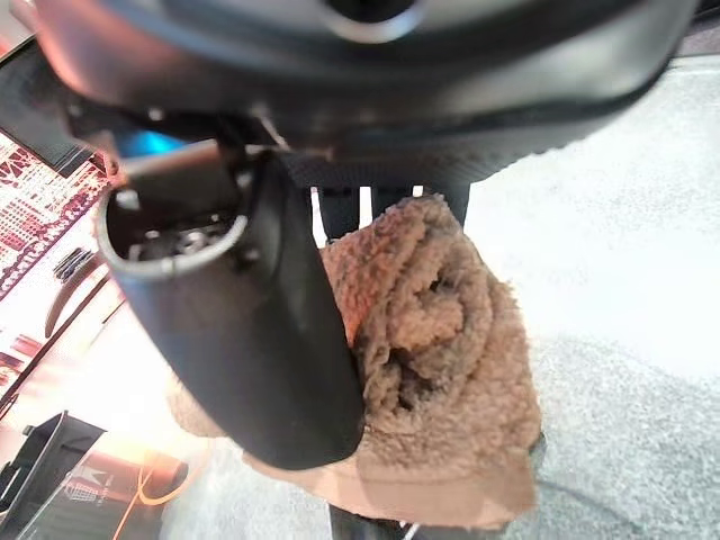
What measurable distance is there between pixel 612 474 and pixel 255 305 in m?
0.462

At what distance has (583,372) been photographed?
1.430ft

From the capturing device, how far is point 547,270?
566mm

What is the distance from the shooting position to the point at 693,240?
472mm

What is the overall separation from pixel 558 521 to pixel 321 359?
0.432 meters

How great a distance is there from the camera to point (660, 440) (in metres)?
0.356

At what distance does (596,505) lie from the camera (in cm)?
35.4

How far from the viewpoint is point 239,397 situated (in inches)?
3.06

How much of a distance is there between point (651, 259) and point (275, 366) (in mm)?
598

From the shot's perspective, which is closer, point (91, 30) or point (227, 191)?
point (91, 30)

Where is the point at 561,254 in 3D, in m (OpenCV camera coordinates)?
(0.336, -0.041, 0.570)

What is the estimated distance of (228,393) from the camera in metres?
0.077

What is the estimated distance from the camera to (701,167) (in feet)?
1.737

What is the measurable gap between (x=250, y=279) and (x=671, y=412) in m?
0.489

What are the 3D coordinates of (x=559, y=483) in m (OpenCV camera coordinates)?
(0.223, 0.229, 0.382)

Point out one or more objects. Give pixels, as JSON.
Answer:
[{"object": "brown cloth", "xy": [432, 336]}]

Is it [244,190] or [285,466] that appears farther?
[285,466]

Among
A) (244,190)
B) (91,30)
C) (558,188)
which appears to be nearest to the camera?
(91,30)
